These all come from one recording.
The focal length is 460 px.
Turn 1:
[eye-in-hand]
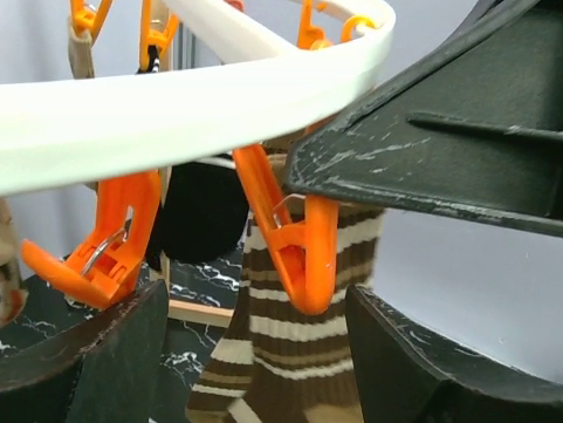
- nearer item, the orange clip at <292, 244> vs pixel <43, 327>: orange clip at <292, 244>
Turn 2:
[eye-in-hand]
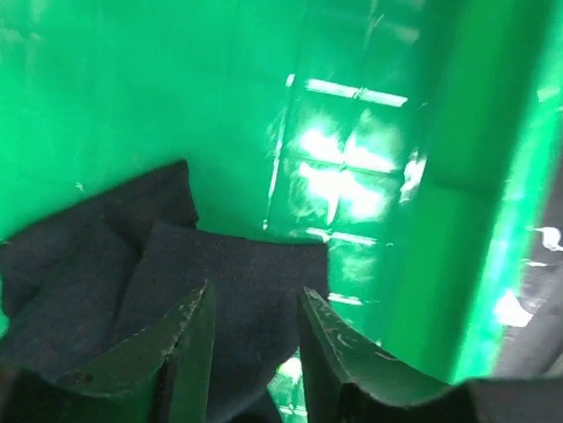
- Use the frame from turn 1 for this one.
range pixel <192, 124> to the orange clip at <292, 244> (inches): 2.1
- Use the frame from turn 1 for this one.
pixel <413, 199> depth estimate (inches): 4.7
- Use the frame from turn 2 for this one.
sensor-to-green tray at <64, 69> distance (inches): 6.9
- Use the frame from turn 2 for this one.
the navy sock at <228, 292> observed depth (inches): 6.8
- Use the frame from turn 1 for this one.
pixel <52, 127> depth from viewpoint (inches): 3.0
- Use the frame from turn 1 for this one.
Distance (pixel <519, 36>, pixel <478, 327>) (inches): 25.3
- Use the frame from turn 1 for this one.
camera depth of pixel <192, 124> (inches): 3.5
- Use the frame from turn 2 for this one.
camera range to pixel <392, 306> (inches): 7.6
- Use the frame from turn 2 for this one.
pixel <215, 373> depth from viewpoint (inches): 6.7
